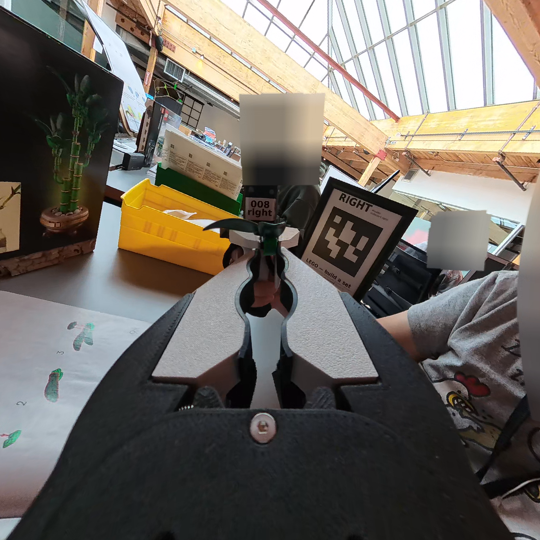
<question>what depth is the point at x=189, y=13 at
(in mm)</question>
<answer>4511 millimetres</answer>
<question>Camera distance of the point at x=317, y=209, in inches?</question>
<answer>26.8 inches</answer>
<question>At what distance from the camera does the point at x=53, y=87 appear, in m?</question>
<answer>0.235 metres</answer>
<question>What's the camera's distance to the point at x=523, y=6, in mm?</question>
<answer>1781 millimetres</answer>
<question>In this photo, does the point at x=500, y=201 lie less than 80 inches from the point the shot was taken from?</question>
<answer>no</answer>
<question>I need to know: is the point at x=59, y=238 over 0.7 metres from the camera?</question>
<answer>no</answer>
